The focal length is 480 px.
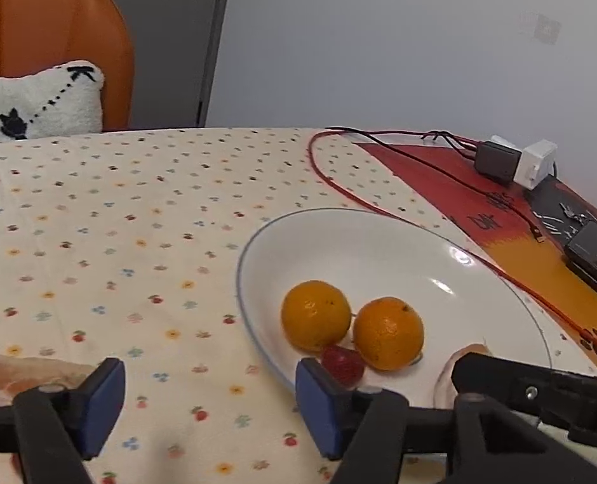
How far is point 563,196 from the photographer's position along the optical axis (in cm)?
72.0

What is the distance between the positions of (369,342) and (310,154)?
309 millimetres

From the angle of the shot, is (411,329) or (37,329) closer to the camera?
(37,329)

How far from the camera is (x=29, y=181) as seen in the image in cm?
34.7

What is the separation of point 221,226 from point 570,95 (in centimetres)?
77.7

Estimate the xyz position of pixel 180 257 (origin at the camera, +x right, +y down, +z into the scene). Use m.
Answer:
(-0.081, 0.010, 0.317)

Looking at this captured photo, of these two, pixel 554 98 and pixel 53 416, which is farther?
pixel 554 98

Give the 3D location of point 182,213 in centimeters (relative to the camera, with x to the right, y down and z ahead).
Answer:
(-9.1, -2.3, 36.4)

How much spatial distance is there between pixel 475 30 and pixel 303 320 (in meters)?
0.935

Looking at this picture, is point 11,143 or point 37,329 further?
point 11,143

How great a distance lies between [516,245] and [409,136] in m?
0.289

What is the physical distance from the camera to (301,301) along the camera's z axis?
10.09 inches

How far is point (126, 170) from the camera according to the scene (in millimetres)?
399

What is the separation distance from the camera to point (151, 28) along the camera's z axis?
167.3 centimetres

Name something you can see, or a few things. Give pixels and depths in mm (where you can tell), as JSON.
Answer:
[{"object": "white plate", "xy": [460, 271], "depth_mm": 343}, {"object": "red cable", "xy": [357, 198]}, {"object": "small red fruit", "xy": [343, 364]}, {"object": "orange chair", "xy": [3, 42], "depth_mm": 674}]

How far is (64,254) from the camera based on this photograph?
0.940ft

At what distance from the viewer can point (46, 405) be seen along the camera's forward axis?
3.24 inches

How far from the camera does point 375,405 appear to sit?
9.6 centimetres
